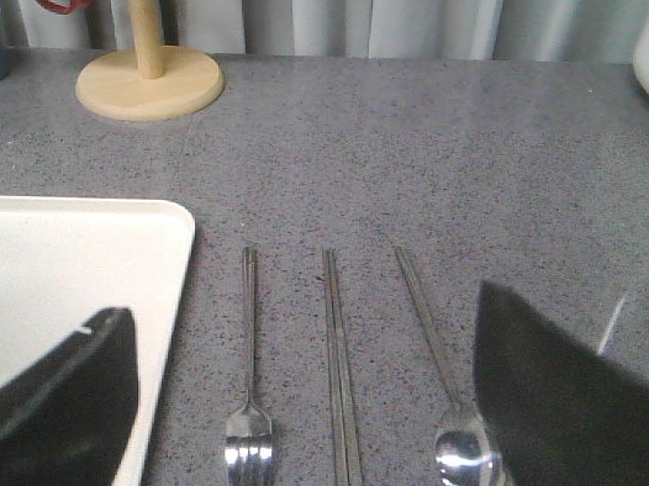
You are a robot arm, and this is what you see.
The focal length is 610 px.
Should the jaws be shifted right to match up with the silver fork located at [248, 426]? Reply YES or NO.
NO
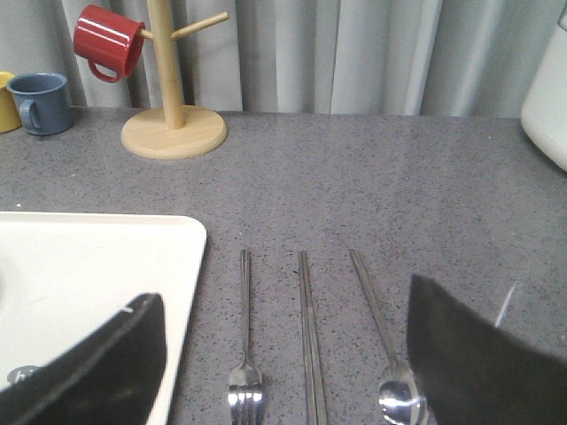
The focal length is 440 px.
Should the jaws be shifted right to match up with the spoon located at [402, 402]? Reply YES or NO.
YES
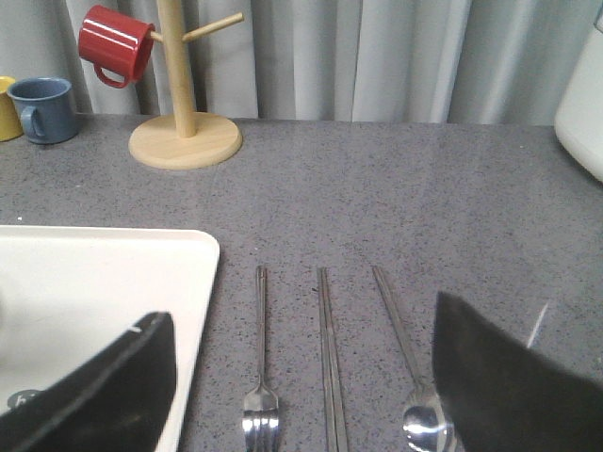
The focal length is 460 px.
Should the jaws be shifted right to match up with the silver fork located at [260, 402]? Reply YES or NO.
NO
